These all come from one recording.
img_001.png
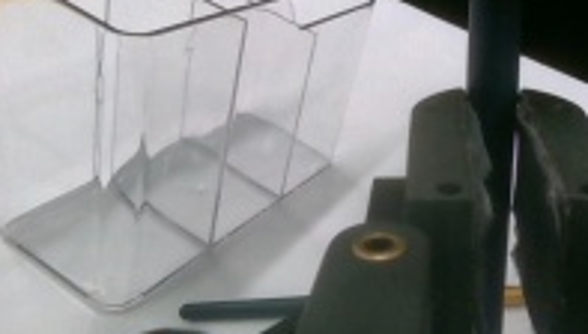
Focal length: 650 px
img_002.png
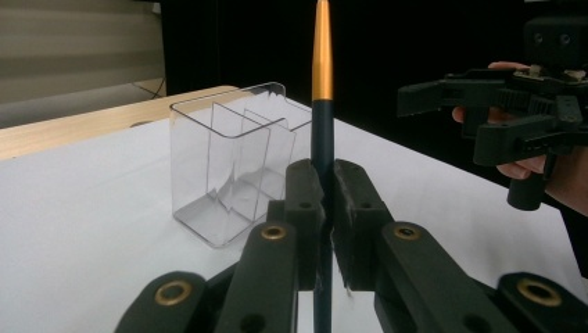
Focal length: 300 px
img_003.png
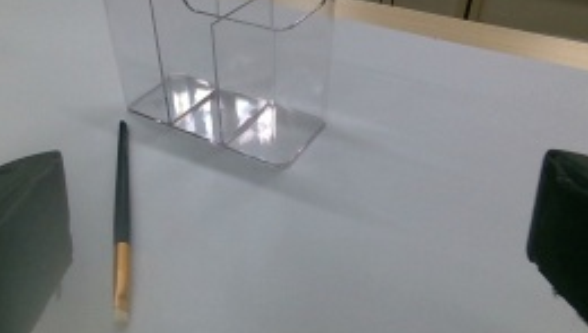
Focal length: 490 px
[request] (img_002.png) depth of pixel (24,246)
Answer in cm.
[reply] approx. 20.8 centimeters
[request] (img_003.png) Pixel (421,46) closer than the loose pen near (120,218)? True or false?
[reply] false
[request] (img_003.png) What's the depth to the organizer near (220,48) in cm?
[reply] approx. 24.9 centimeters
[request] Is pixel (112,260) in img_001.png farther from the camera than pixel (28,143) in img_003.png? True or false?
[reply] false
